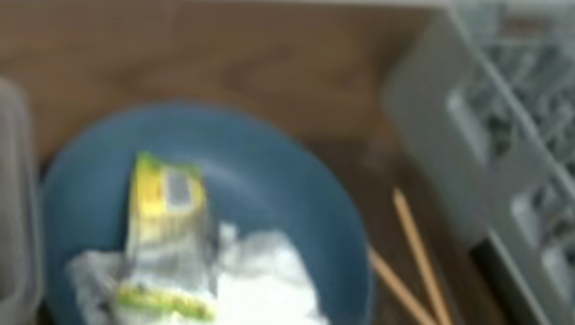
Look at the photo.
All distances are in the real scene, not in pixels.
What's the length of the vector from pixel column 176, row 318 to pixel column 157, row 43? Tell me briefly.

~10.8 in

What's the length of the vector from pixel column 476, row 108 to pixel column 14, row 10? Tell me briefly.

~14.4 in

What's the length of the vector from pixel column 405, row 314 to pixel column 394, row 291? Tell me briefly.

~0.7 in

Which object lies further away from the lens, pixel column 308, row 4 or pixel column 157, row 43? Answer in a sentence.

Pixel column 308, row 4 is further away.

